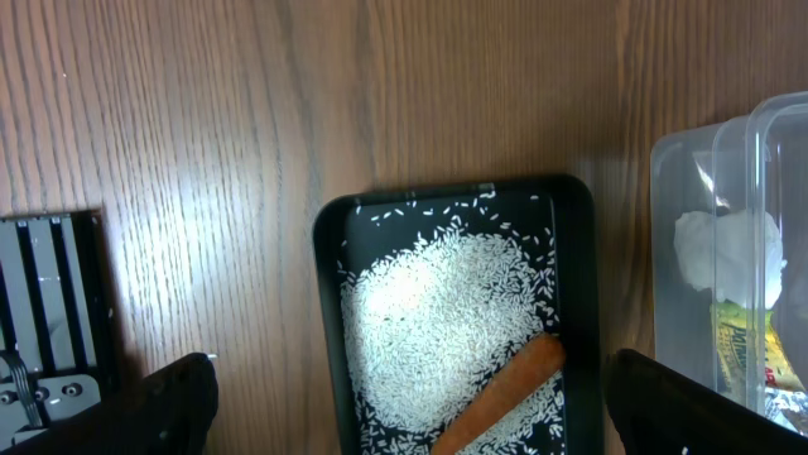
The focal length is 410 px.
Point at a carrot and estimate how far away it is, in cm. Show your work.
Position in the image: (537, 360)
Endpoints: (484, 386), (509, 411)
Size in the image = √((509 − 484)² + (411 − 386)²) = 35 px
Real size ≈ 2.5 cm
Distance from the camera = focal length × real size ÷ size in the image = 410 × 2.5 ÷ 35 = 29.3 cm
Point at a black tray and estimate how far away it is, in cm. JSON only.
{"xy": [562, 207], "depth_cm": 30.4}
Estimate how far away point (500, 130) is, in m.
0.303
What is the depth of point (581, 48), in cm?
30.3
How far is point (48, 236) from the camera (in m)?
0.258
